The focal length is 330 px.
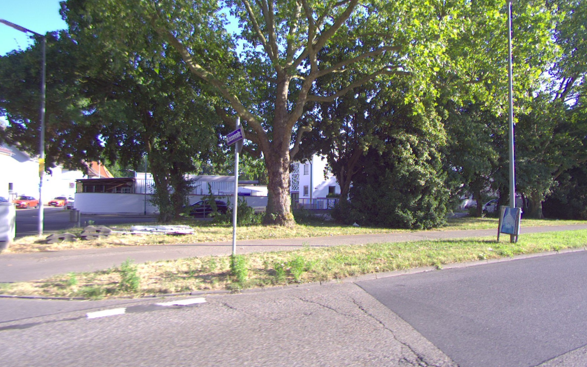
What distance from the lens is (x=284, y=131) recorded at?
15059 millimetres

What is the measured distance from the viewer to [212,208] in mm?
17071

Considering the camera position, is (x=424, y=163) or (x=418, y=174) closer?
(x=418, y=174)

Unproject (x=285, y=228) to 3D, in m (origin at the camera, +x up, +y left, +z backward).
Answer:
(-1.87, 0.37, -14.15)

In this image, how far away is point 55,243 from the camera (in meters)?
9.50

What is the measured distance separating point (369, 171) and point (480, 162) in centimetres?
742

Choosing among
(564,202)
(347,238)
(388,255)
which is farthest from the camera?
(564,202)

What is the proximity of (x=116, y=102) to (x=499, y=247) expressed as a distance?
44.6ft

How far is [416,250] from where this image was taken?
864 cm

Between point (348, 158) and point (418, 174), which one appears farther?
point (348, 158)

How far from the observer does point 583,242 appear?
12.0 m

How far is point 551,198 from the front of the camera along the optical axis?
3147 centimetres

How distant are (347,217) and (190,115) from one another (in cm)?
980

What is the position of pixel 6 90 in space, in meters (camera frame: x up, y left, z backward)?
(3.00, 9.69, -11.13)

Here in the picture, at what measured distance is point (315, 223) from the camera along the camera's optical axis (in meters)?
16.5

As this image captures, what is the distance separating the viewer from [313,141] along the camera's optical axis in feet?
72.1

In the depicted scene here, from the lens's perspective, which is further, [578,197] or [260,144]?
[578,197]

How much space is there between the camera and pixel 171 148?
646 inches

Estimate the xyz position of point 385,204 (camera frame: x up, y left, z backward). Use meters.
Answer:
(-1.10, -4.95, -17.67)

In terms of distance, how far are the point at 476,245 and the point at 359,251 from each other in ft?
13.6

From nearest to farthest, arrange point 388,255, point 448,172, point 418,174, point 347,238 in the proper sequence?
point 388,255, point 347,238, point 418,174, point 448,172

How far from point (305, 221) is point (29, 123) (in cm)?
1294

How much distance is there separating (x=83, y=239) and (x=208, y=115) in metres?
6.34
